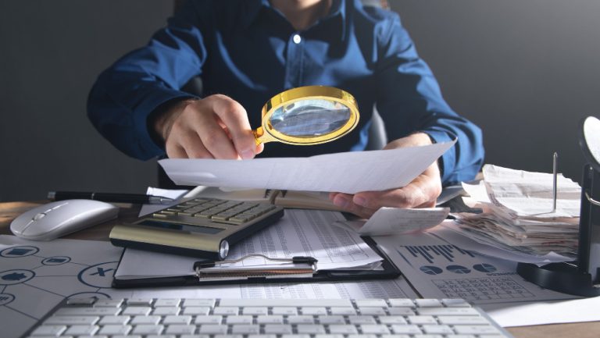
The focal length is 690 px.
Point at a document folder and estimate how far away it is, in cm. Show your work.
Pixel: (262, 275)
Edges: (112, 282), (396, 268)
Span in the image = √((396 - 112)² + (282 - 268)²) = 284 px
True span ≈ 22.6 cm
Depth = focal length · true span / span in the image = 690 · 22.6 / 284 = 54.9 cm
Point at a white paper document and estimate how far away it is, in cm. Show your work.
Pixel: (311, 171)
Edges: (170, 176), (454, 143)
Span in the image = √((454 - 170)² + (176 - 143)²) = 286 px
True span ≈ 26.5 cm
Depth = focal length · true span / span in the image = 690 · 26.5 / 286 = 63.9 cm
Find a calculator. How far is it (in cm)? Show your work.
Pixel: (197, 227)
Edges: (111, 240), (283, 215)
Span in the image = √((283 - 111)² + (240 - 215)²) = 174 px
True span ≈ 15.5 cm
Depth = focal length · true span / span in the image = 690 · 15.5 / 174 = 61.5 cm
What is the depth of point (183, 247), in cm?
58.2
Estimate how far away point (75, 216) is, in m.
0.68
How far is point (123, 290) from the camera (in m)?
0.53
